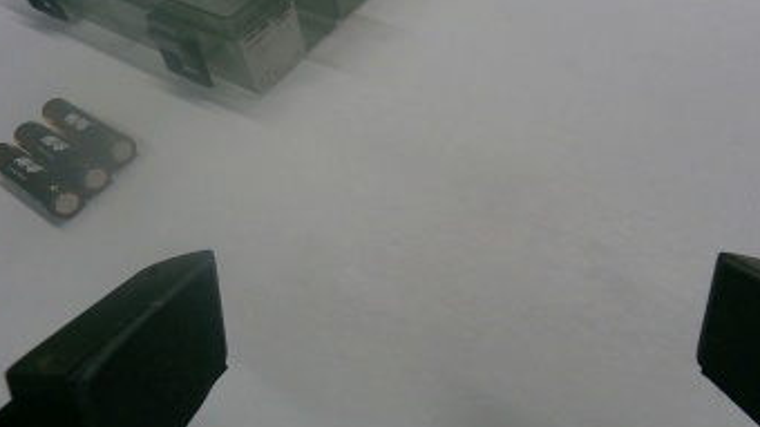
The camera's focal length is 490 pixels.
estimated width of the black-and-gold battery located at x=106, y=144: 1.6 centimetres
